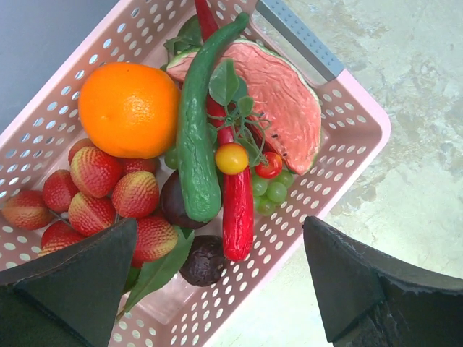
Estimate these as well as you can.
Tell me the width of the orange in the real world. Roughly is fine.
Answer:
0.07 m
What's the length of the vector from the orange near x=129, y=108 to the red chili near x=237, y=210? Roughly is fine.
Answer:
0.11 m
I'd like to know the distance between the pink perforated basket near x=347, y=137 and the green cucumber near x=197, y=137. Roughly is fine.
Answer:
0.15 m
distance camera the orange
Roughly is fine.
Answer:
0.19 m
how far apart the watermelon slice near x=278, y=101 and the green leaf near x=163, y=267
Roughly is fine.
Answer:
0.17 m
